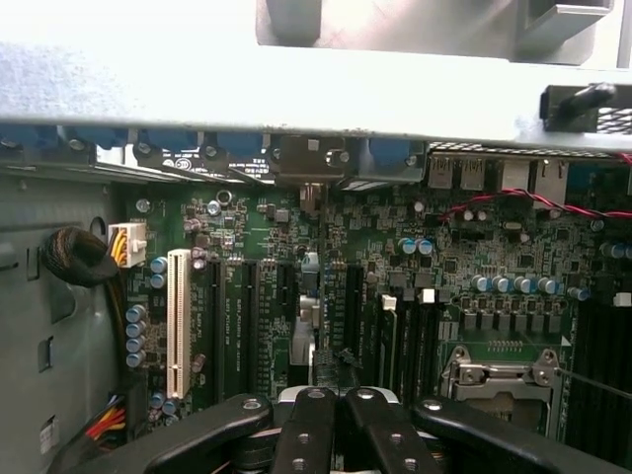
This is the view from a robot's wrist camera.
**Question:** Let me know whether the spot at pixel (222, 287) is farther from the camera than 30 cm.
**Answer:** no

